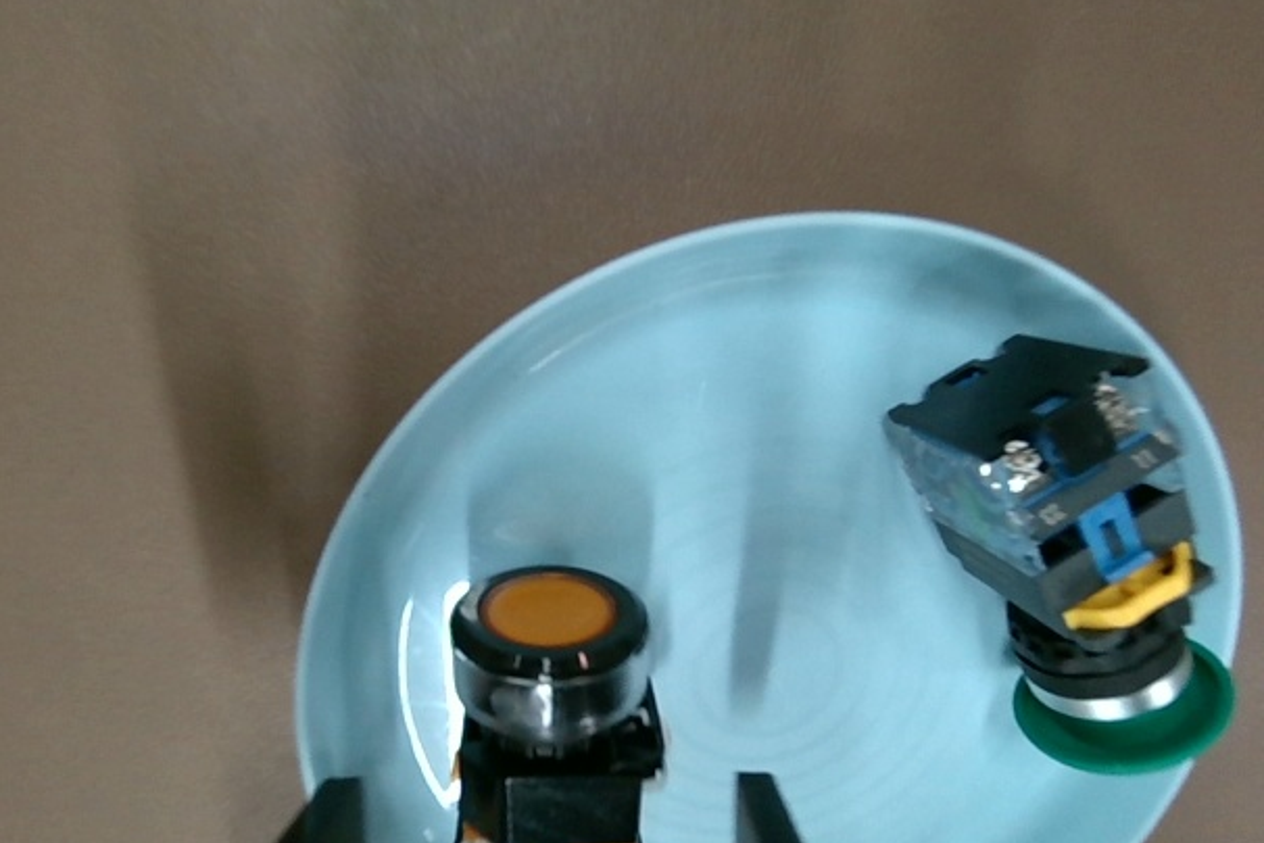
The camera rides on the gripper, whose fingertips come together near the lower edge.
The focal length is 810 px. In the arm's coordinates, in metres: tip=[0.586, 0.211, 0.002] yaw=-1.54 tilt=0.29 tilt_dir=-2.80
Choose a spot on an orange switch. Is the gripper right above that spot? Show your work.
Orange switch: pixel (549, 766)
Where the gripper would land: (552, 807)
Offset right in the picture: about 0.000 m
Offset up in the picture: about 0.027 m
Picture right, in the arm's axes = (cos(yaw), sin(yaw)) = (cos(-1.54), sin(-1.54)) = (0.031, -1.000)
Picture up, in the arm's axes = (-sin(yaw), cos(yaw)) = (1.000, 0.031)
Move = offset right * picture right + offset up * picture up = 0.000 * (0.031, -1.000) + 0.027 * (1.000, 0.031) = (0.027, 0.001) m
Goal = tip + move = (0.586, 0.211) + (0.027, 0.001) = (0.613, 0.212) m
Length of the move = sqrt(0.027^2 + 0.001^2) = 0.027 m
Lined up (within 0.02 m)? 0.027 >= 0.02, so no
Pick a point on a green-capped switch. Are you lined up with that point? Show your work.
Green-capped switch: pixel (1066, 543)
Where the gripper would land: (552, 807)
Offset right in the picture: about 0.087 m
Offset up in the picture: about 0.060 m
Picture right, in the arm's axes = (cos(yaw), sin(yaw)) = (cos(-1.54), sin(-1.54)) = (0.031, -1.000)
Picture up, in the arm's axes = (-sin(yaw), cos(yaw)) = (1.000, 0.031)
Move = offset right * picture right + offset up * picture up = 0.087 * (0.031, -1.000) + 0.060 * (1.000, 0.031) = (0.063, -0.085) m
Goal = tip + move = (0.586, 0.211) + (0.063, -0.085) = (0.649, 0.126) m
Length of the move = sqrt(0.063^2 + (-0.085)^2) = 0.106 m
Lined up (within 0.02 m)? 0.106 >= 0.02, so no
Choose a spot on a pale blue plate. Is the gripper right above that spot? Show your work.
Pale blue plate: pixel (764, 368)
Where the gripper would land: (552, 807)
Offset right in the picture: about 0.043 m
Offset up in the picture: about 0.086 m
Picture right, in the arm's axes = (cos(yaw), sin(yaw)) = (cos(-1.54), sin(-1.54)) = (0.031, -1.000)
Picture up, in the arm's axes = (-sin(yaw), cos(yaw)) = (1.000, 0.031)
Move = offset right * picture right + offset up * picture up = 0.043 * (0.031, -1.000) + 0.086 * (1.000, 0.031) = (0.087, -0.040) m
Goal = tip + move = (0.586, 0.211) + (0.087, -0.040) = (0.673, 0.171) m
Length of the move = sqrt(0.087^2 + (-0.040)^2) = 0.096 m
Lined up (within 0.02 m)? 0.096 >= 0.02, so no
